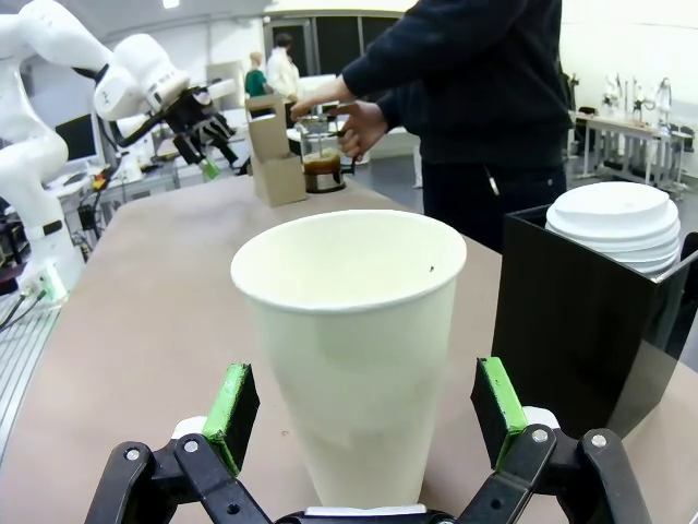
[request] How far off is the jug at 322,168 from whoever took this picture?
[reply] The depth is 33.7 in.
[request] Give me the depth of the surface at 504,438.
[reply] Roughly 3.7 in from the viewpoint.
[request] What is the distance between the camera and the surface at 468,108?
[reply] 24.0 in.
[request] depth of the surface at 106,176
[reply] Approximately 86.5 in.
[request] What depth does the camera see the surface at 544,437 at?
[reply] The camera is 3.4 in from the surface at 544,437.
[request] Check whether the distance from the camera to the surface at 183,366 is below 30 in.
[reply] Yes
